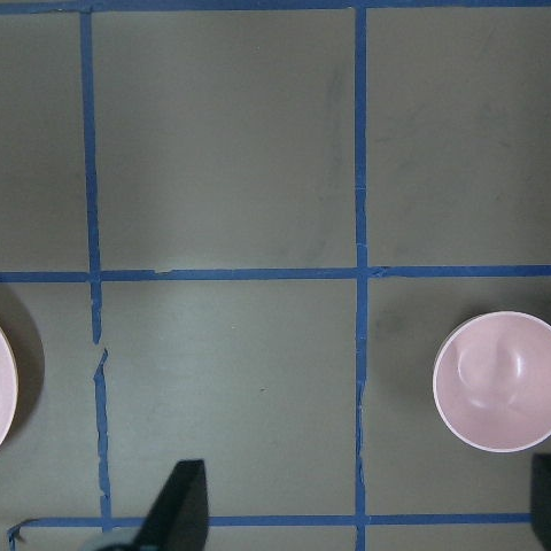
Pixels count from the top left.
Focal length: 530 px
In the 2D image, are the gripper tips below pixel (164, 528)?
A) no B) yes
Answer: A
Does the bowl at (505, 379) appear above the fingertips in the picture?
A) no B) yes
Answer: B
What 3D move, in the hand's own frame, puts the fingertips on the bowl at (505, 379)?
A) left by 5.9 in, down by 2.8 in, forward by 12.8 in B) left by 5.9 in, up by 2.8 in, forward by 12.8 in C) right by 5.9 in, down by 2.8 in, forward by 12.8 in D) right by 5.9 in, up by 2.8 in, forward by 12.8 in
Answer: C
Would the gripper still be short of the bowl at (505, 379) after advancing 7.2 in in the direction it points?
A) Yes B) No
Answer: A
